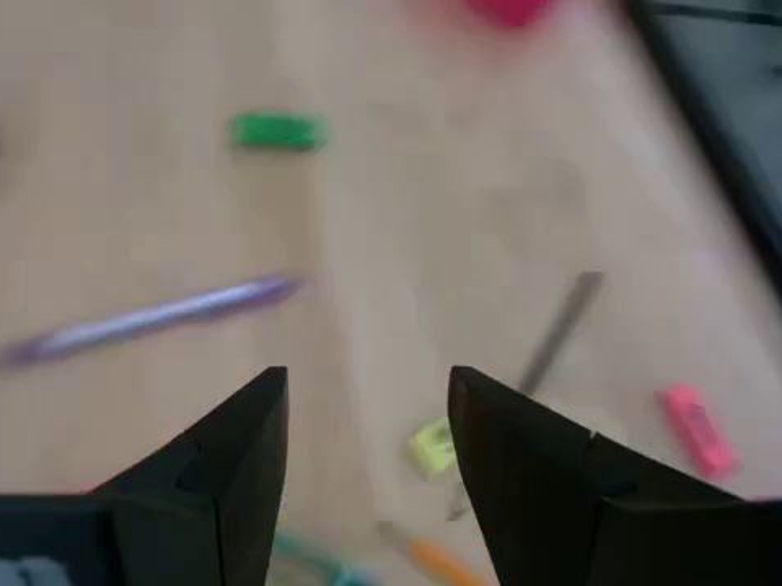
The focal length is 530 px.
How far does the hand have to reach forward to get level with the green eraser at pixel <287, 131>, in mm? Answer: Approx. 214 mm
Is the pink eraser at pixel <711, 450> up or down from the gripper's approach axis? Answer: Down
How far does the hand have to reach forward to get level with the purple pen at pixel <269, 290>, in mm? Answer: Approx. 144 mm
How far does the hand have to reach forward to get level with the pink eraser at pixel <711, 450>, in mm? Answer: Approx. 134 mm
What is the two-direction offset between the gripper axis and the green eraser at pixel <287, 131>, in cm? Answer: Left by 2.7 cm, up by 3.8 cm
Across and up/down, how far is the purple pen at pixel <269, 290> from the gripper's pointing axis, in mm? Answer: Left by 33 mm, down by 32 mm
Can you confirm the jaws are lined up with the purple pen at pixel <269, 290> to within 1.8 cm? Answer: No
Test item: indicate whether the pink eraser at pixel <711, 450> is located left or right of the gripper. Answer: Right
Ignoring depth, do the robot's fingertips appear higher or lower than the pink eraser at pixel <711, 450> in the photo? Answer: Higher
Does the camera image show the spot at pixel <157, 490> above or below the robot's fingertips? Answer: Below
